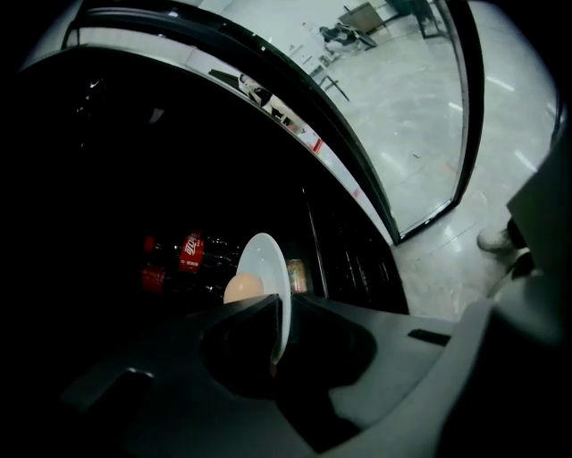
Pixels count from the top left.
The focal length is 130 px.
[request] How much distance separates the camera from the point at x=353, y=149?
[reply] Roughly 155 mm from the viewpoint.
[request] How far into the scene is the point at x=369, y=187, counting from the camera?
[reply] Roughly 207 mm from the viewpoint.
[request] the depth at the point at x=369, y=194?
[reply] Somewhere near 224 mm.
